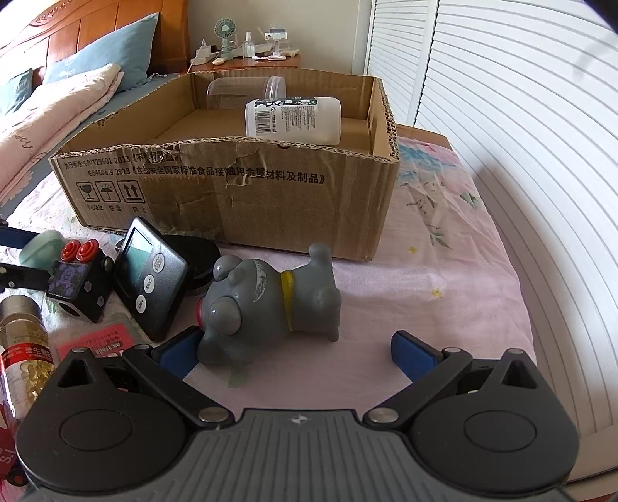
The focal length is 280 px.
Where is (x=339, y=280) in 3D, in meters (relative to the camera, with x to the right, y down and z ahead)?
(0.024, 0.010, 0.176)

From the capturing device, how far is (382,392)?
131 mm

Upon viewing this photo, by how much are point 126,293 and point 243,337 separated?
0.089 m

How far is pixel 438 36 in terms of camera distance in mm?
431

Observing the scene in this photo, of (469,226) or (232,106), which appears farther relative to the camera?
(232,106)

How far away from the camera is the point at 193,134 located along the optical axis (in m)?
0.284

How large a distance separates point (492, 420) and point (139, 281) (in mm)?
175

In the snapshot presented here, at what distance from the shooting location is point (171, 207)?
0.171 metres

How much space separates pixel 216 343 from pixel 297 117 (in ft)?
0.627

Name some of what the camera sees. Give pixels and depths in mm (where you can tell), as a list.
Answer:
- black digital timer [151,274]: 147 mm
- capsule bottle [23,348]
- grey toy dog [267,305]: 125 mm

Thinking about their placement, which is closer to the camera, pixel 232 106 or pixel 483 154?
pixel 232 106

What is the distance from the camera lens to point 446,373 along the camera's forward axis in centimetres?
7.3

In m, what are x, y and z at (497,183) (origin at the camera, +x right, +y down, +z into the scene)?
(0.301, -0.123, 0.353)

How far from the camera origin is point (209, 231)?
0.181 m

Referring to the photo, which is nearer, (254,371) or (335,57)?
(254,371)

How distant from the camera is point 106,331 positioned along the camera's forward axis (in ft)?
0.437

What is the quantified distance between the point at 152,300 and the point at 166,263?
0.87 inches

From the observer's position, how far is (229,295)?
127 mm
